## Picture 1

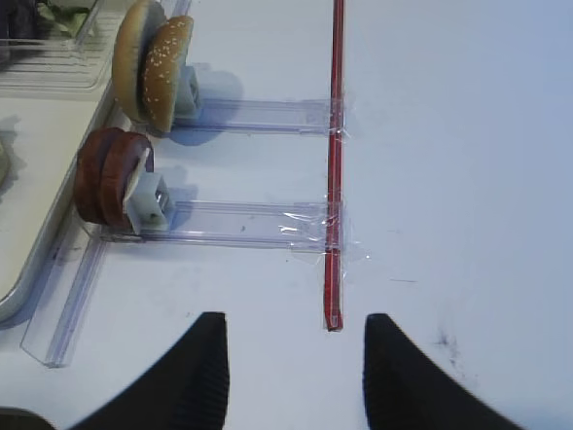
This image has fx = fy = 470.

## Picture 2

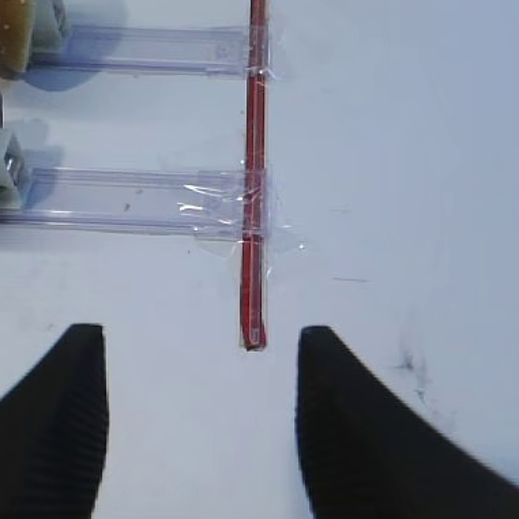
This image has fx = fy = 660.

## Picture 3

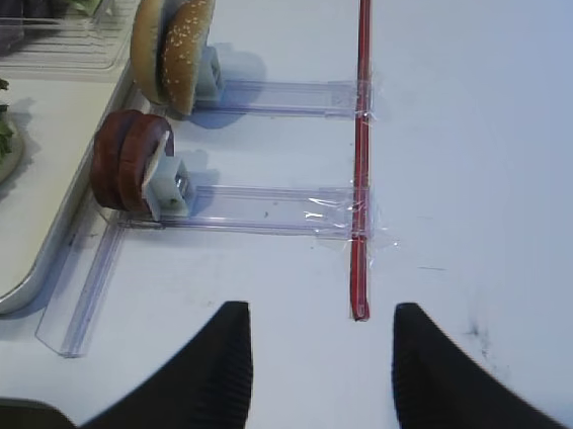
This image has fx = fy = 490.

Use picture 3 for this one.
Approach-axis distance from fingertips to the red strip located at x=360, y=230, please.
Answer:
8.1 inches
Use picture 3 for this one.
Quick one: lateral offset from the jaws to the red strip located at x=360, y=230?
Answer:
1.1 inches right
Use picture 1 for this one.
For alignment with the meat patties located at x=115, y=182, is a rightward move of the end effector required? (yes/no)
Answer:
no
